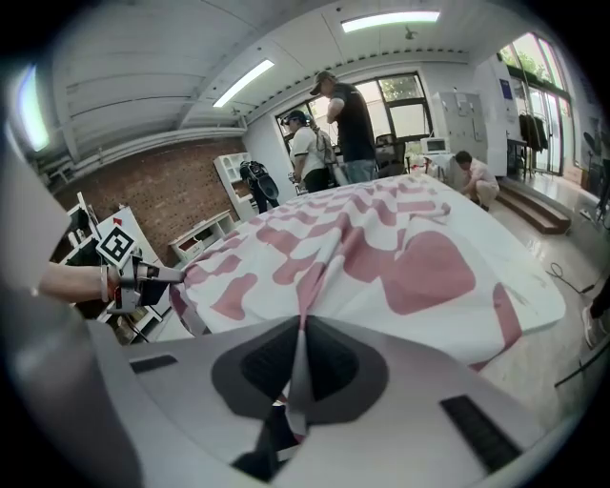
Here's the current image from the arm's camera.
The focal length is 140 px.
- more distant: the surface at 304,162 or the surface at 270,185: surface at 270,185
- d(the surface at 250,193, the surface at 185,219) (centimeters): 183
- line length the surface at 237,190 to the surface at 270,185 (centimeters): 131
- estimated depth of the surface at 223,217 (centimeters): 258
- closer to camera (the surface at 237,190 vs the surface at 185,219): surface at 185,219
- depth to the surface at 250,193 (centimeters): 366
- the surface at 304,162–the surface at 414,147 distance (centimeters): 306
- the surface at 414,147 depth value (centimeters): 246
